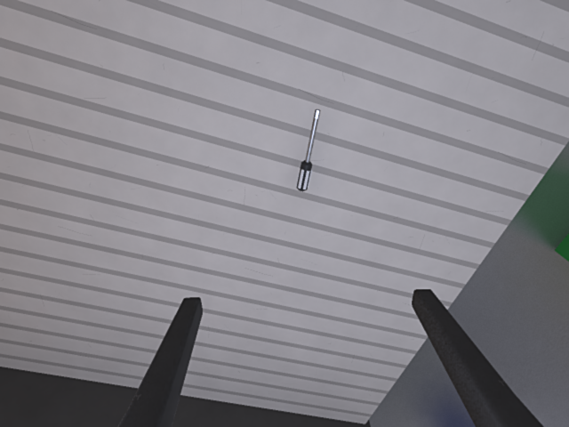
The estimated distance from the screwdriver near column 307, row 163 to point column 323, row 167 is 2.9 cm.
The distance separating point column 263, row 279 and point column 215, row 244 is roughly 9.8 cm.
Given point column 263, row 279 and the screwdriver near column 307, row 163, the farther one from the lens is point column 263, row 279.
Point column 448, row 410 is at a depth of 215.8 cm.
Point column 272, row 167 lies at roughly 43.1 cm from the camera.
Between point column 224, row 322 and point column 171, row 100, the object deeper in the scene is point column 224, row 322.
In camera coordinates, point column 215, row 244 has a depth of 48.7 cm.
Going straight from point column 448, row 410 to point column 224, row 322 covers 228.4 cm.
